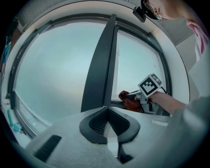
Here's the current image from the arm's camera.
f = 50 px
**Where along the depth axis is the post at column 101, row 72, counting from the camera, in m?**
The camera is 0.203 metres from the post at column 101, row 72.

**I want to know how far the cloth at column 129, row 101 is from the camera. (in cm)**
I'd estimate 23.3 centimetres.

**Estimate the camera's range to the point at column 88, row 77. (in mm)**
Roughly 188 millimetres from the viewpoint.

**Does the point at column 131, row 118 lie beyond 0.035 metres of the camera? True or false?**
true

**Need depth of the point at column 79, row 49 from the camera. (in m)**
0.312 metres, roughly.

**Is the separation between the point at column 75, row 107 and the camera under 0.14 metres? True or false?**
false

